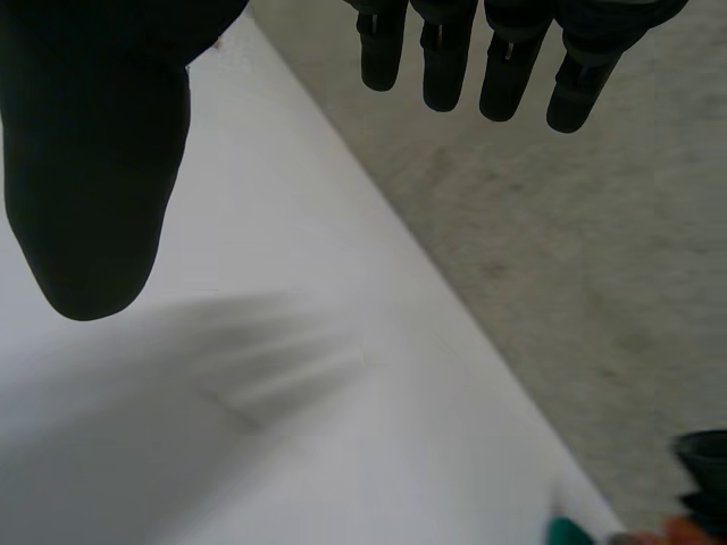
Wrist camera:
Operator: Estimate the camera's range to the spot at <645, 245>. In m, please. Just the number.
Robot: 0.574
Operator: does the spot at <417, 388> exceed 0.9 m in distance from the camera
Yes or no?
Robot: no
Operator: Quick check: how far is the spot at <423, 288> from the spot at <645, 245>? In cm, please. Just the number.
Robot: 29.3
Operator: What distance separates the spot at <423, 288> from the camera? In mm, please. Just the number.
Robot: 584
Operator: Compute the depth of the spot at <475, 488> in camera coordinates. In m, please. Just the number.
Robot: 0.360
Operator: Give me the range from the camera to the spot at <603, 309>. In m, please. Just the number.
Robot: 0.599
